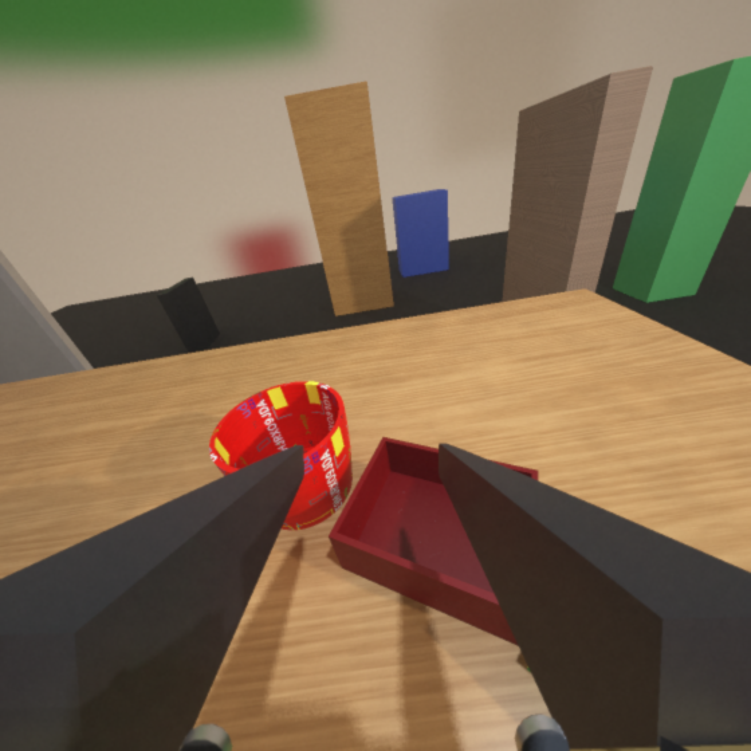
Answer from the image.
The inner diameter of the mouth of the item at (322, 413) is 10.4 centimeters.
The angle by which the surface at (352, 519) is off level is 89°.
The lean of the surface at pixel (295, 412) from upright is 6°.
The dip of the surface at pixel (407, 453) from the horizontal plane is 90°.
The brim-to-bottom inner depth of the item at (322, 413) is 8.1 centimeters.
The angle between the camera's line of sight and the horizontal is 33°.
